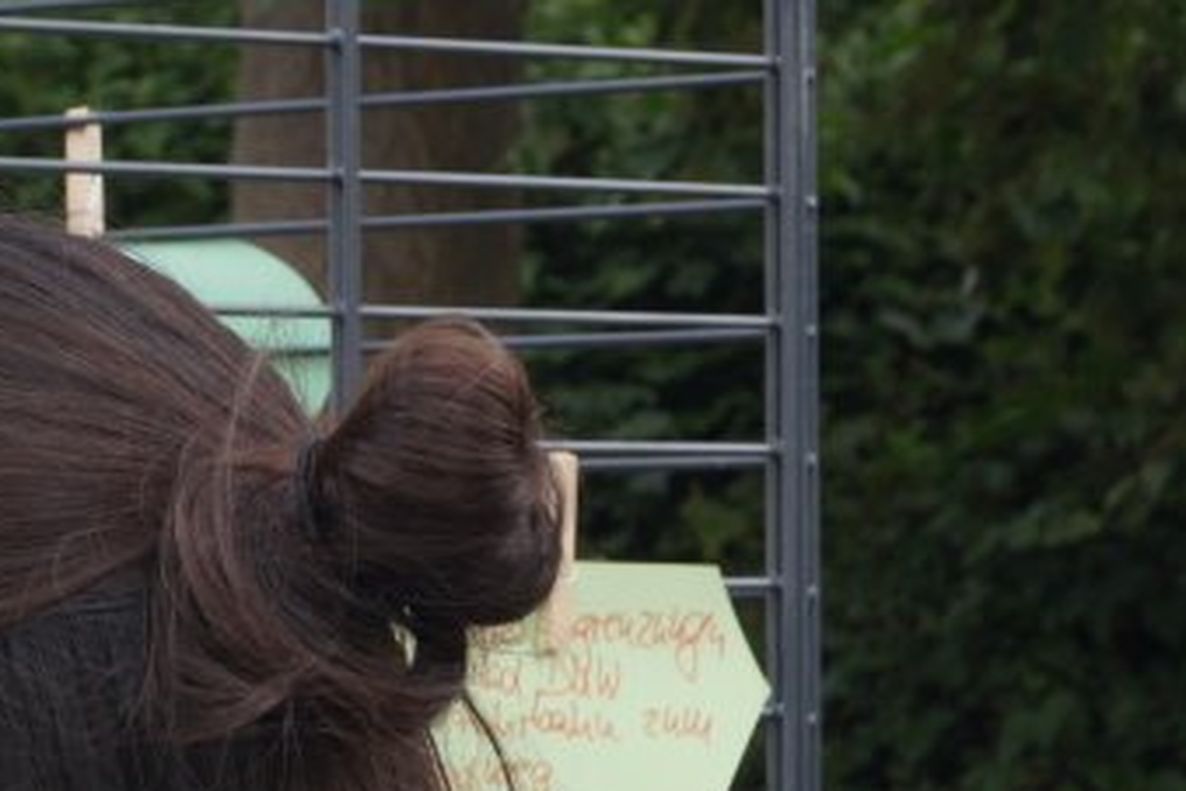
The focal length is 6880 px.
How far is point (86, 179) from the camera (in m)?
2.550
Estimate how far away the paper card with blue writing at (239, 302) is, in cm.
263.5
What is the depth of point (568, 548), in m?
2.602
